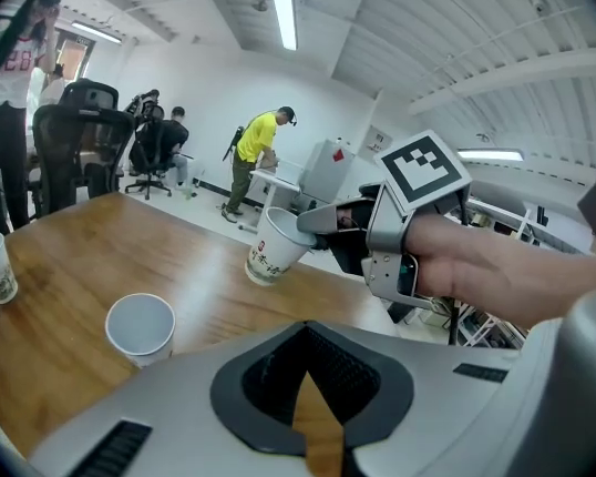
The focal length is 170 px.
Operator: Distance from camera to the table at column 222, row 278: does it exceed 0.15 m?
A: Yes B: No
Robot: A
Operator: Could you estimate how far the spot at pixel column 314, row 307 is from the camera?
A: 1.07 m B: 0.64 m C: 1.80 m D: 0.38 m
Robot: D
Operator: Camera-to-spot at pixel column 417, row 112 range?
A: 2.05 m B: 1.09 m C: 0.58 m
Robot: A
Operator: how far away is the table at column 222, row 278 from the spot at pixel column 294, row 90
A: 5.30 m B: 3.26 m
Robot: B
Operator: Work out how far the spot at pixel column 305, row 185 is from the camera's viewpoint.
A: 2.38 m B: 5.00 m
Robot: A
